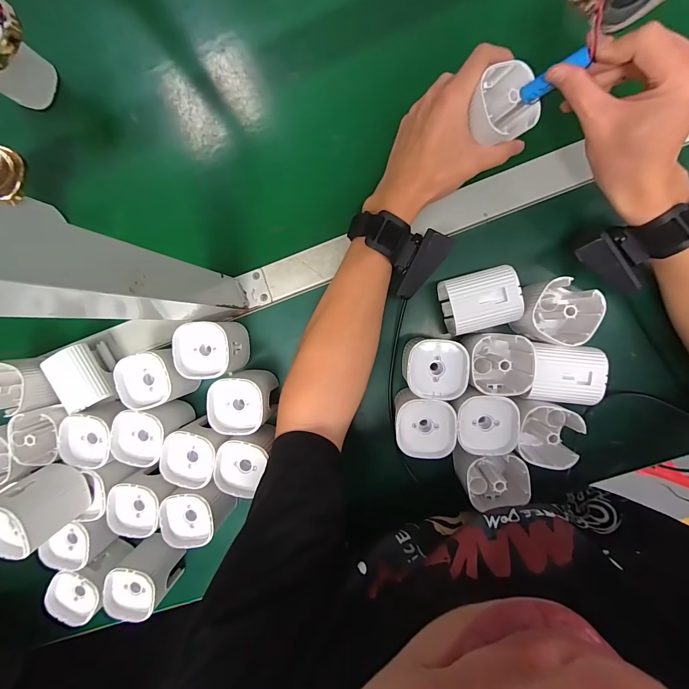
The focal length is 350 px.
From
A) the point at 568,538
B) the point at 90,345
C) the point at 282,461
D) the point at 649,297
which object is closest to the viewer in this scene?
the point at 568,538

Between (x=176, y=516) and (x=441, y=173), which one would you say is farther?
(x=176, y=516)

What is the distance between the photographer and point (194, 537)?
1.171 ft

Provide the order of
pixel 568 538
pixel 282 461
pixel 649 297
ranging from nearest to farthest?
pixel 568 538, pixel 282 461, pixel 649 297

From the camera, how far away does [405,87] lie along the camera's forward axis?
1.244ft

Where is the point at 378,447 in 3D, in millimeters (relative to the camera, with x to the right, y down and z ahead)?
(36, 108, 367)

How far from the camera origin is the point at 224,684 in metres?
0.19

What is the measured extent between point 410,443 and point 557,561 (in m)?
0.13

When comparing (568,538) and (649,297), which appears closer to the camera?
(568,538)

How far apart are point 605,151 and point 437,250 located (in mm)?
142

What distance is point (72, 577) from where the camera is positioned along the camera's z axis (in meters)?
0.38

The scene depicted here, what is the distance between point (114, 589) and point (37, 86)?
551 mm

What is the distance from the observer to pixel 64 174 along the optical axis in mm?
417

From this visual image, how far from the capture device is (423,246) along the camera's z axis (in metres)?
0.33

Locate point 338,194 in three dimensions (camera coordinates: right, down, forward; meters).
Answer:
(-0.007, -0.175, 0.410)

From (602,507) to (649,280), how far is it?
0.704 ft

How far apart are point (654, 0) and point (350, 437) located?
39.3cm

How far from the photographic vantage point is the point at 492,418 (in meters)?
0.33

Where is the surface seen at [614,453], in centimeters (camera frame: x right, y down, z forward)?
(28.3, 11.4, 36.9)

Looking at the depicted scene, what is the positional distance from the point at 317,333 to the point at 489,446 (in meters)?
0.19

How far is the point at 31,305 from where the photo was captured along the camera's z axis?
14.56 inches

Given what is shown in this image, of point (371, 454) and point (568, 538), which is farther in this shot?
point (371, 454)

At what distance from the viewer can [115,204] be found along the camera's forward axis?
0.42 metres
